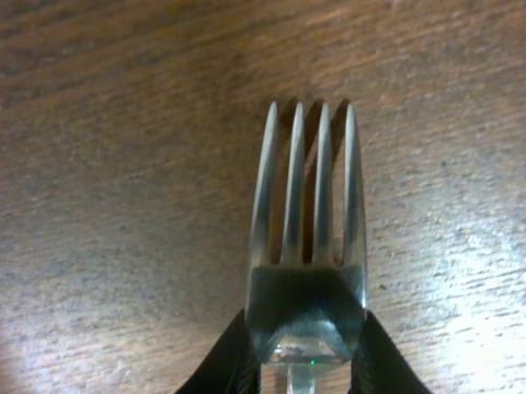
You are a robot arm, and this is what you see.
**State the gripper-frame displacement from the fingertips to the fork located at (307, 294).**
right: 0.1 centimeters / up: 2.0 centimeters / back: 1.1 centimeters

